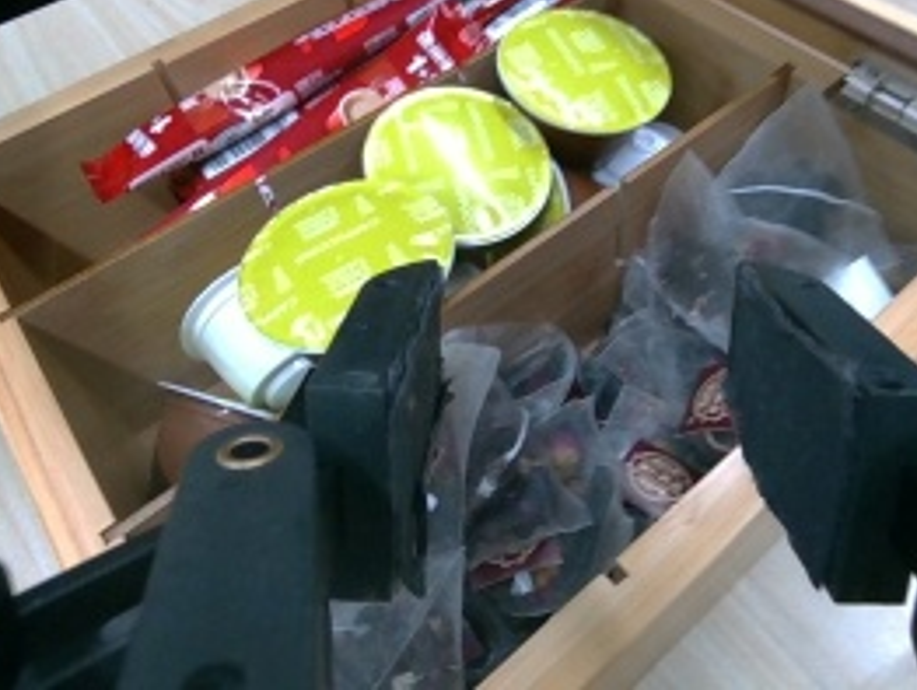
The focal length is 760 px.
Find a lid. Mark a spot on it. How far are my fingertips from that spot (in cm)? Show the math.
Where the fingertips would meet: at (580, 313), depth ≈ 11.2 cm
Lid: at (365, 225), depth ≈ 18.7 cm
Ahead = object depth - fingertip depth = 18.7 - 11.2 = 7.5 cm
Right of the fingertips ≈ -4.7 cm
Down from the fingertips ≈ -1.7 cm
Straight-line distance = √(ahead² + right² + down²) = √(7.5² + (-4.7)² + (-1.7)²) = 9.0 cm
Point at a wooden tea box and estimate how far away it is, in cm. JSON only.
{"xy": [71, 288], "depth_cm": 19.0}
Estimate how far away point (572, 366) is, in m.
0.199
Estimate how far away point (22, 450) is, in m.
0.162
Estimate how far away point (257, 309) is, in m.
0.176
